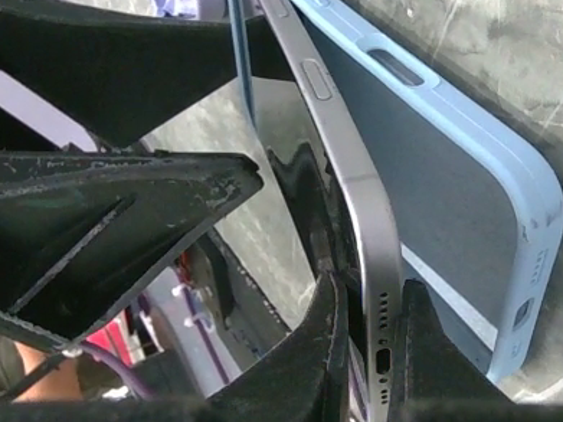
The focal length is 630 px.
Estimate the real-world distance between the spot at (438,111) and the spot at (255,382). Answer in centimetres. They're about 7.3 cm apart.
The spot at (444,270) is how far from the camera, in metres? Around 0.155 m.
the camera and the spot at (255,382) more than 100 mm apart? no
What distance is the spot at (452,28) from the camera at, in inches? The camera is 5.5 in from the spot at (452,28).
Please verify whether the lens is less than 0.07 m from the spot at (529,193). no
